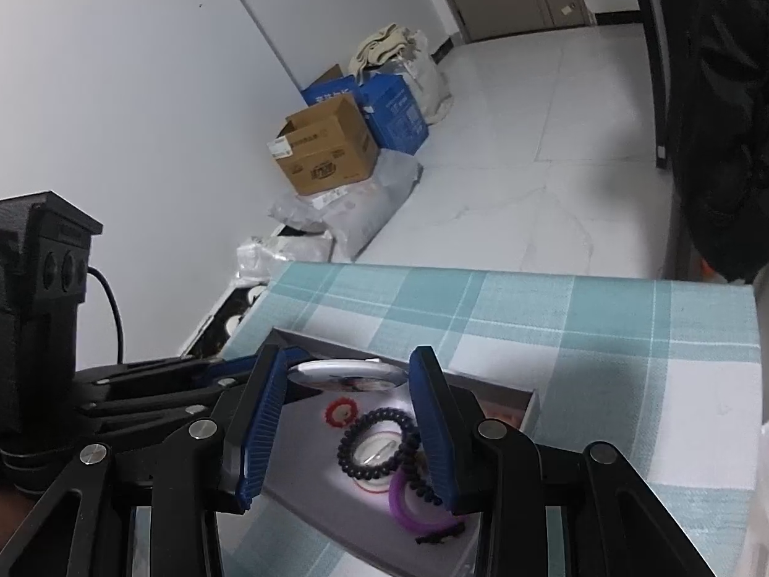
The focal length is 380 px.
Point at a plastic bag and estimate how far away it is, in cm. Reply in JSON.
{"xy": [262, 255], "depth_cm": 109.3}
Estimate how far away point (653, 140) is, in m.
0.81
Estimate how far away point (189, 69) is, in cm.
96.2
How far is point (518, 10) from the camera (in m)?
1.76
